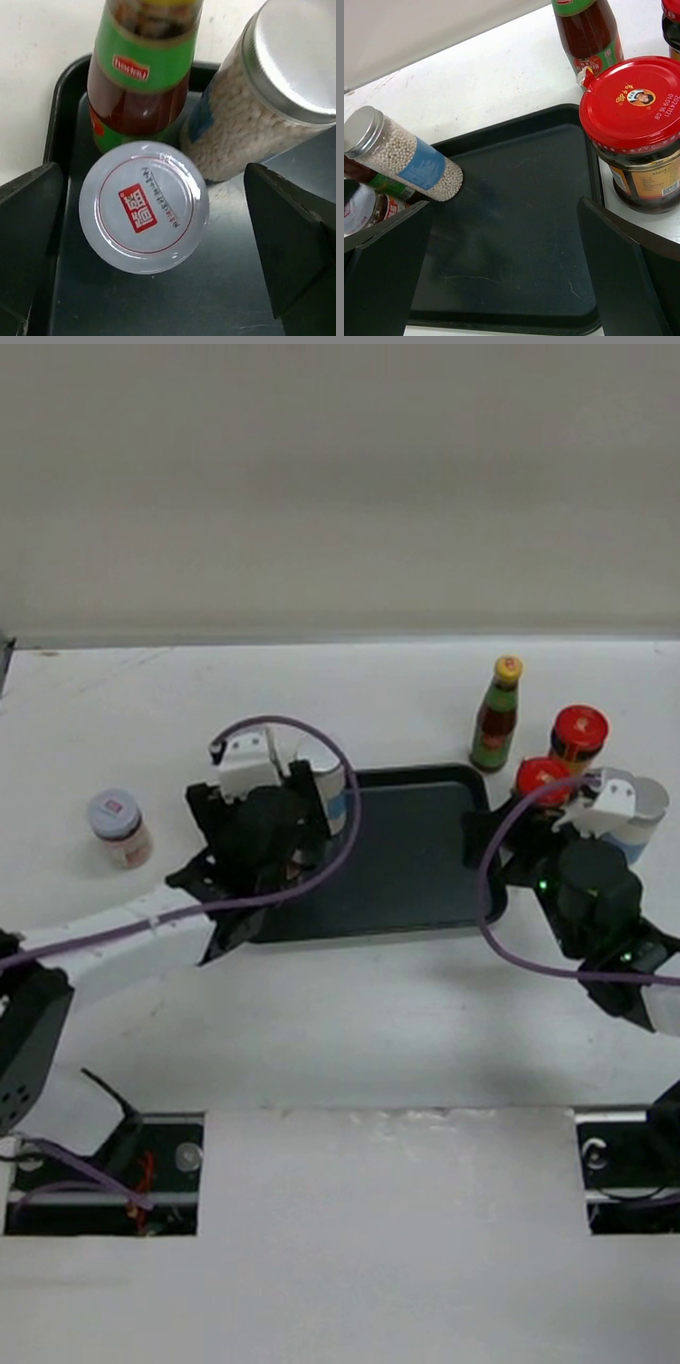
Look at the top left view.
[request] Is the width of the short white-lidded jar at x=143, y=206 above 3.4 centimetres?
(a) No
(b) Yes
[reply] b
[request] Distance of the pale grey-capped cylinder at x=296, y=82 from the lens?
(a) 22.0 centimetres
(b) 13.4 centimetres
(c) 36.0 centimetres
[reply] b
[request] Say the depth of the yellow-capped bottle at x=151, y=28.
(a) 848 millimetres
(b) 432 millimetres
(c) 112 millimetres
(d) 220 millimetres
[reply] c
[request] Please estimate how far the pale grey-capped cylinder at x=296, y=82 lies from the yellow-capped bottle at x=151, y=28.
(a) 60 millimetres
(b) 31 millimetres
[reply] a
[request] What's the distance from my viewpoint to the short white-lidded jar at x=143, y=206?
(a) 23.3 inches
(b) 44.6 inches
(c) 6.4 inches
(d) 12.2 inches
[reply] c
